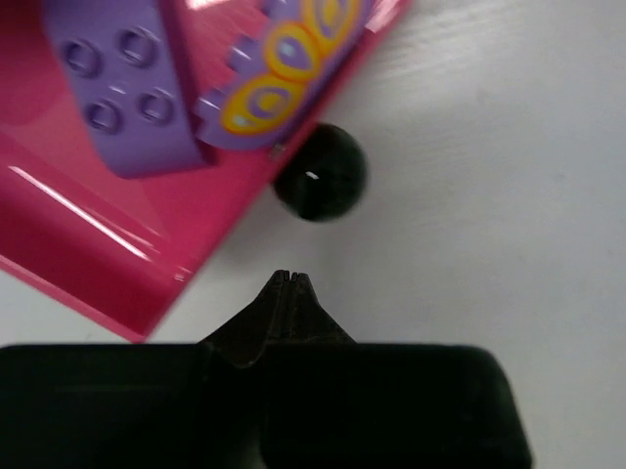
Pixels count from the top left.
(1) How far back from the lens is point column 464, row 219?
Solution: roughly 19.6 centimeters
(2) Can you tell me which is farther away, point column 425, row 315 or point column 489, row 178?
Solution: point column 425, row 315
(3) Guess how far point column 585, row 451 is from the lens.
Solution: roughly 23.4 centimeters
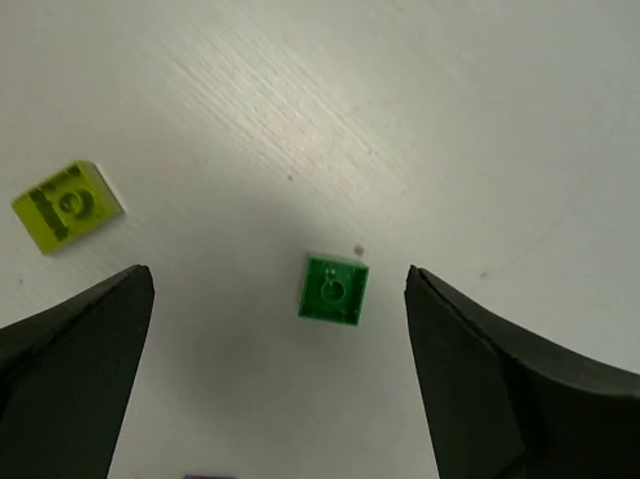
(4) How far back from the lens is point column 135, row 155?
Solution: roughly 27.0 centimeters
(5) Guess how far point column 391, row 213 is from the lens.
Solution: roughly 28.5 centimeters
